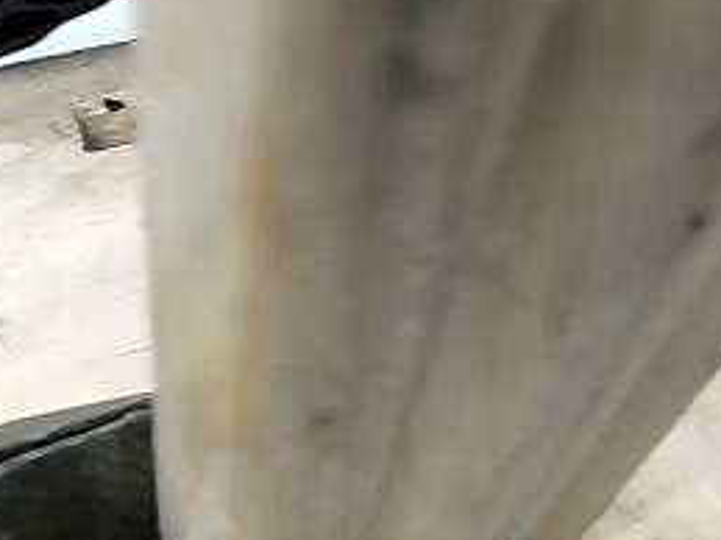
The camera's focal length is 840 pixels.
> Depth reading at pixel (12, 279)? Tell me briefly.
The z-distance from the camera to pixel (12, 279) is 125 mm.
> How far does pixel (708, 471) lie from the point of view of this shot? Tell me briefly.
Pixel (708, 471) sits 87 mm from the camera.
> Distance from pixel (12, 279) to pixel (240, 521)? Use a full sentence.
The actual distance between pixel (240, 521) and pixel (12, 279) is close to 69 mm.
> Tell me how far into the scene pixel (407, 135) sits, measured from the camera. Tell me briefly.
The scene depth at pixel (407, 135) is 45 mm.
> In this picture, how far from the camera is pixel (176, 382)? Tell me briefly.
Pixel (176, 382) lies at roughly 63 mm from the camera.
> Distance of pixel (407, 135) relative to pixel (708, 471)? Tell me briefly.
The 3D distance between pixel (708, 471) and pixel (407, 135) comes to 63 mm.
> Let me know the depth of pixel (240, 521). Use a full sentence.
Seen from the camera, pixel (240, 521) lies at a depth of 68 mm.
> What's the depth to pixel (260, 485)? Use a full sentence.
In this image, the depth of pixel (260, 485) is roughly 66 mm.
